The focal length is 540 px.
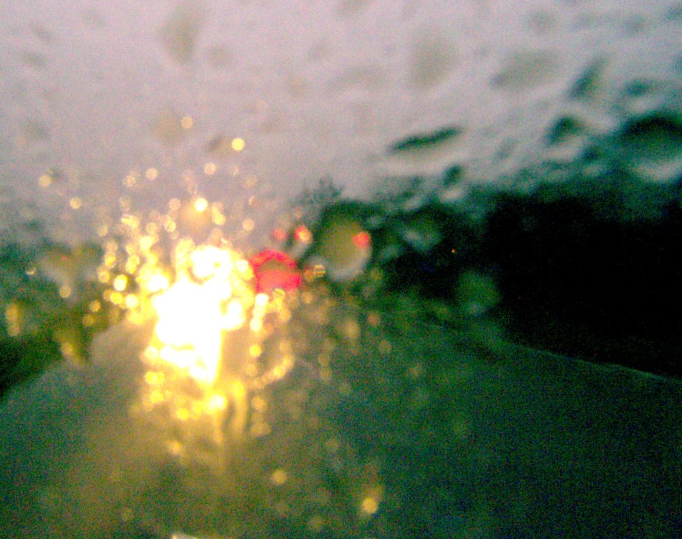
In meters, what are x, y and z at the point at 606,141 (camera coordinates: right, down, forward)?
(6.36, -3.27, 16.22)

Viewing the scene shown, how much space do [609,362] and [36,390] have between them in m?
8.54

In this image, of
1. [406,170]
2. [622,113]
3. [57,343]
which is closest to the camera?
[57,343]

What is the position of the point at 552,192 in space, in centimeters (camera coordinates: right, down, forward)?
(658, -258, 2067)

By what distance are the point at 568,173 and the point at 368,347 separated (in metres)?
9.96

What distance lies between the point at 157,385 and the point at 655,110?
47.9 ft

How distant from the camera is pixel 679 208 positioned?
46.3 ft

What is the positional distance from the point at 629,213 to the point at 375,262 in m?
17.9

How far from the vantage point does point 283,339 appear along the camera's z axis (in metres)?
12.0

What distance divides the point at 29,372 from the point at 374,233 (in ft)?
89.5

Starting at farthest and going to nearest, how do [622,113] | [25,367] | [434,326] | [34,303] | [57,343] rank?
1. [34,303]
2. [622,113]
3. [434,326]
4. [57,343]
5. [25,367]

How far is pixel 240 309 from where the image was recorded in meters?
20.1

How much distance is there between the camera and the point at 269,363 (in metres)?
9.04

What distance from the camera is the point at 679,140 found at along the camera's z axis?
1514 cm

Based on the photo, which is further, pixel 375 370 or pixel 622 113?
pixel 622 113

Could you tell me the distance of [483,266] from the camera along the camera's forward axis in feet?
70.8

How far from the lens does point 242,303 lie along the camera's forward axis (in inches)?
922

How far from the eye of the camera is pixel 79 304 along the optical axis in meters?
65.9

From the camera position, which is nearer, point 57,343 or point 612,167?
point 57,343

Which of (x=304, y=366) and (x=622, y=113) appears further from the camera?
(x=622, y=113)

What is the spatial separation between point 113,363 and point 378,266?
25009mm

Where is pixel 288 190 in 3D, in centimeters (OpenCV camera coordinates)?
(-27, -37, 254)

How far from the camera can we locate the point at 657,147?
18.9 metres
